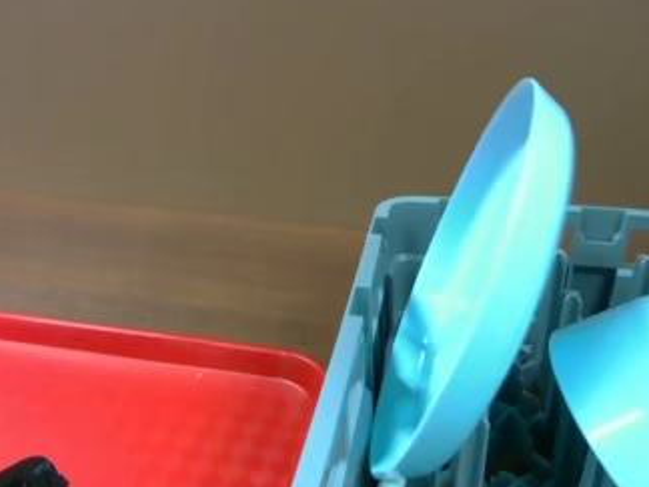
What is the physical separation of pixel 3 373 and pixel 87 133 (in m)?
0.322

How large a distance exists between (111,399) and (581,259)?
31.5 centimetres

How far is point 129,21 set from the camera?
0.626 metres

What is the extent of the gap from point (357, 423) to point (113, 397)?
19.6cm

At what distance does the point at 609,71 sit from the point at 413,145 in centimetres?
18.1

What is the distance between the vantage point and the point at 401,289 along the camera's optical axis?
44.3 centimetres

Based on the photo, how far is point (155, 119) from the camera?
65.9 centimetres

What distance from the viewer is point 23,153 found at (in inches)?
28.15

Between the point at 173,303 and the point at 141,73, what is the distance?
0.252 m

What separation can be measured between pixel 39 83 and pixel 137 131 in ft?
0.362

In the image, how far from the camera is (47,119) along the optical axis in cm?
69.0

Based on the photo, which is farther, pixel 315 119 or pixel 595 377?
pixel 315 119

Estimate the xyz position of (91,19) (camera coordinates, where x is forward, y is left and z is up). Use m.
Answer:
(0.635, 0.220, 0.213)

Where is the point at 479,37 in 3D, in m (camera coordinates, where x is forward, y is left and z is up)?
(0.551, -0.134, 0.177)

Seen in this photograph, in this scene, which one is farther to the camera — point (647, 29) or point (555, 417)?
point (647, 29)

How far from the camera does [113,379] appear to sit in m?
0.423

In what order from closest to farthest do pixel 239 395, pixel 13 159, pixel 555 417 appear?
pixel 555 417 < pixel 239 395 < pixel 13 159

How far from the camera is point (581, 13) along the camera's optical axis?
1.714 ft

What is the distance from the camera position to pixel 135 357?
0.446 metres

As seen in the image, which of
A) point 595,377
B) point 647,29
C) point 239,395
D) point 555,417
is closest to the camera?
point 595,377

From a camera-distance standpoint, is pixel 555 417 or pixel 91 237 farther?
pixel 91 237

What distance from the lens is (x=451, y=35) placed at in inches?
21.89

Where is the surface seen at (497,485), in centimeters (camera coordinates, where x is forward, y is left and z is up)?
(29.2, -8.0, -11.2)
